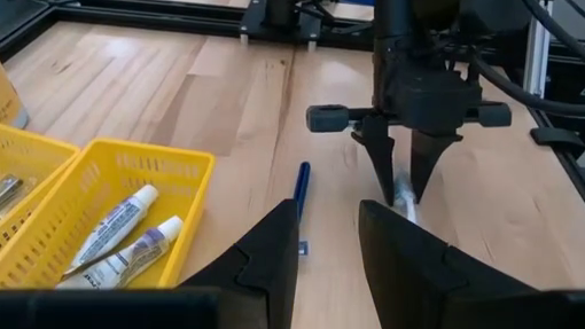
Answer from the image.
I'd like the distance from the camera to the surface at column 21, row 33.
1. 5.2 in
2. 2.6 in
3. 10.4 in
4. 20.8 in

4

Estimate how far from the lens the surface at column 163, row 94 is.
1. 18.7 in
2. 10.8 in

1

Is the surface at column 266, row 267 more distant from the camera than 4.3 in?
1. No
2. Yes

1

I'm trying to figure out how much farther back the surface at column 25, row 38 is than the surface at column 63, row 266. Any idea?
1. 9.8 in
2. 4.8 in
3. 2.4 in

1

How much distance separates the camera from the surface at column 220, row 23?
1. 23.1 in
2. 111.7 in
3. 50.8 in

1

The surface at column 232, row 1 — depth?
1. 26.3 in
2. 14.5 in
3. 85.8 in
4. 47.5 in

1

